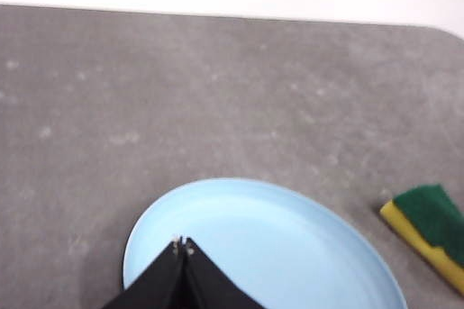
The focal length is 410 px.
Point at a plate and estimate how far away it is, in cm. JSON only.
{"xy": [276, 268], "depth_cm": 32.0}
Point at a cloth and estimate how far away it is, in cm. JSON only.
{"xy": [433, 228], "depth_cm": 36.5}
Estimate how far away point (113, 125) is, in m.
0.44
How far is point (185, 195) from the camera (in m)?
0.34
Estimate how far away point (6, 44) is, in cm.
52.9
